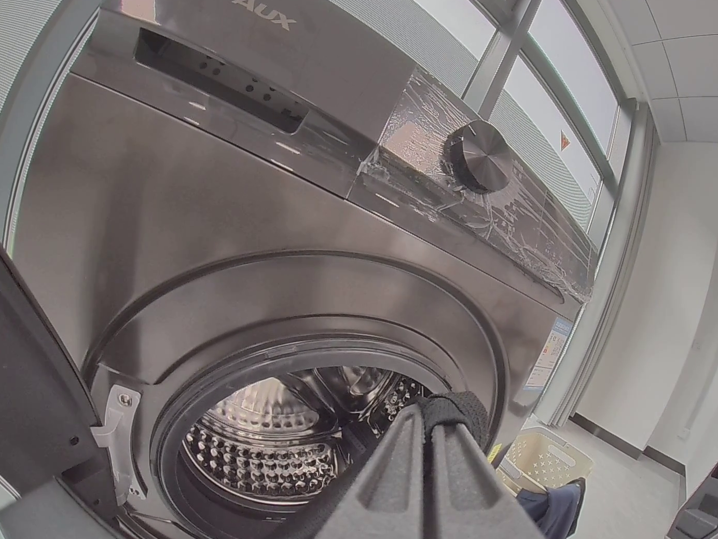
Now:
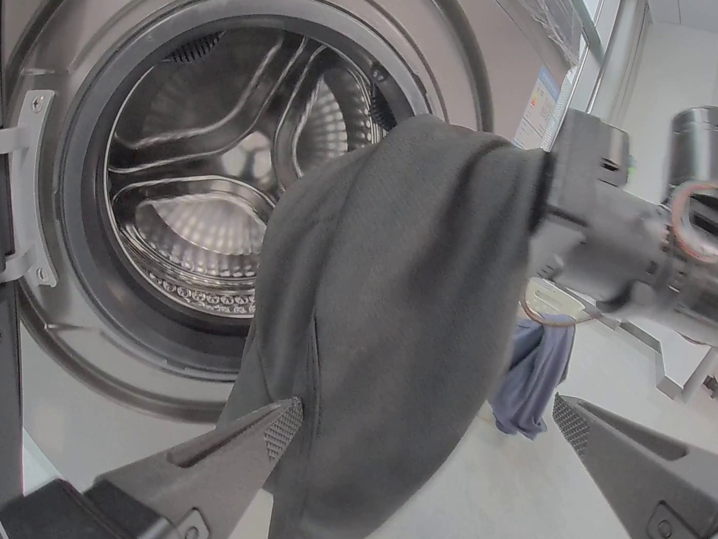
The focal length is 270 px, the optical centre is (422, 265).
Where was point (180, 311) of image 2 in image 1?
[234, 503]
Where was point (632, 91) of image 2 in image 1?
[645, 217]
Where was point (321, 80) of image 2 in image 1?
hidden
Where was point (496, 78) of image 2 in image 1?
[512, 350]
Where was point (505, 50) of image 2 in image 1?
[522, 325]
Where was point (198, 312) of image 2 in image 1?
[247, 502]
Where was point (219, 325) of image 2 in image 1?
[263, 513]
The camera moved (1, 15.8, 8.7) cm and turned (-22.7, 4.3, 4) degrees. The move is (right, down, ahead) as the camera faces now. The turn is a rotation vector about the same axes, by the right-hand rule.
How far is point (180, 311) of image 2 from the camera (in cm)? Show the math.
Match in image 1: (234, 503)
Lens distortion: too large to triangulate
Estimated depth: about 21.2 cm
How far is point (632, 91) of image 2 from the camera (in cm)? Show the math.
Match in image 1: (645, 217)
Lens distortion: too large to triangulate
Estimated depth: about 163.3 cm
